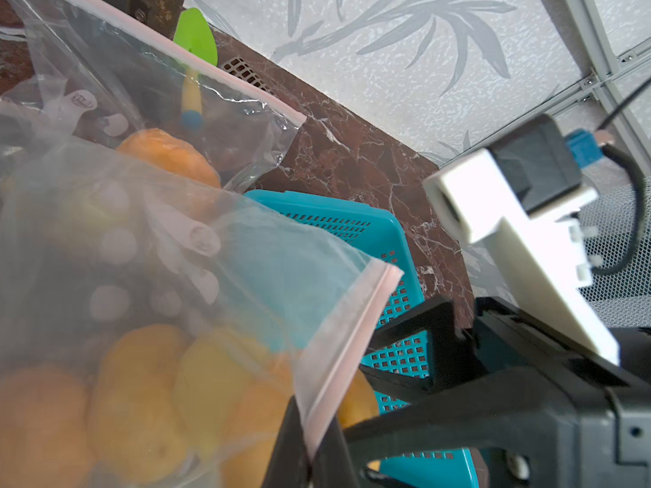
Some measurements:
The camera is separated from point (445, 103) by 732 mm.
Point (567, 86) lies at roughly 727 mm from the camera.
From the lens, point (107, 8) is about 234 mm away.
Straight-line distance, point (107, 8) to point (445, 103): 695 mm.
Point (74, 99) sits 241 mm from the camera.
